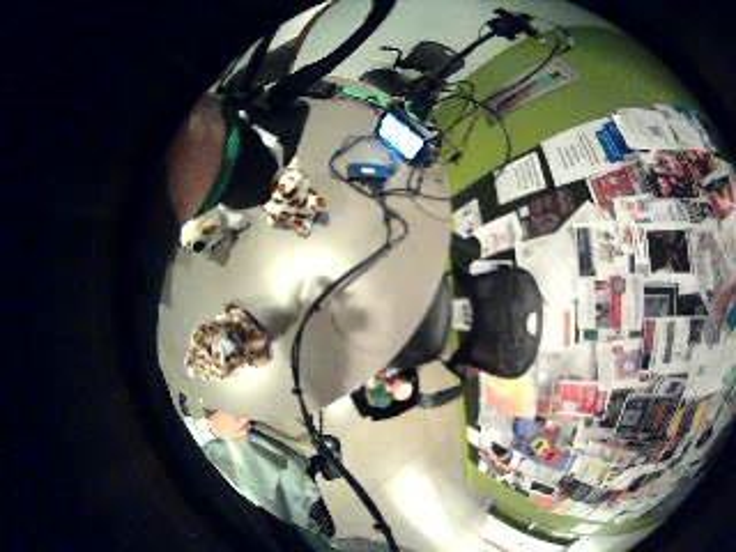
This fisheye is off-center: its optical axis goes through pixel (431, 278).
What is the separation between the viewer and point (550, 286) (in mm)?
741

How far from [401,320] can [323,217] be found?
26.1 centimetres

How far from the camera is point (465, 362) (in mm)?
718

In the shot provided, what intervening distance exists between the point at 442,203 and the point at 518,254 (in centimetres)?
59.1

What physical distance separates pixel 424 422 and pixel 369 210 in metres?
1.458

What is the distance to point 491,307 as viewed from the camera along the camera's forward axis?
0.664 metres

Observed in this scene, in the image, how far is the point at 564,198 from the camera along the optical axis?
0.660 m

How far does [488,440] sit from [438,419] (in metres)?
0.431

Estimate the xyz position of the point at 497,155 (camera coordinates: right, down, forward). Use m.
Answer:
(0.422, -0.784, 0.985)

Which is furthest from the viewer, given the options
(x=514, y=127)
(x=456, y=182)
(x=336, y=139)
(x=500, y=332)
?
(x=456, y=182)

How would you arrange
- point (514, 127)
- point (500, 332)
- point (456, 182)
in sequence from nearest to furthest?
point (500, 332) < point (514, 127) < point (456, 182)

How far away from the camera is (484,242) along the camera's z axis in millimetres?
1100

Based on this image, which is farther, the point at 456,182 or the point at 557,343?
the point at 456,182

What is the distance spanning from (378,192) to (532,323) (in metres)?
0.792

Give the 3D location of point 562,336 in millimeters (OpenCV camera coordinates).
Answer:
(576, 258, 675)

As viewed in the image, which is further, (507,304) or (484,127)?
(484,127)

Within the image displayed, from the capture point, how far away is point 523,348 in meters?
0.607

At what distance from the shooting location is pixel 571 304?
64.9 cm

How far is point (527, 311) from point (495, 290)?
0.488 feet

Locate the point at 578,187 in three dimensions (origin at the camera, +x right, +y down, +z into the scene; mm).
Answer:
(641, -397, 592)

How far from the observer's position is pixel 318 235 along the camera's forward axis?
11.88 inches

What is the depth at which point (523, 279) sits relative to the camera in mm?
643

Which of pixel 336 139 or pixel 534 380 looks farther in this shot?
pixel 534 380
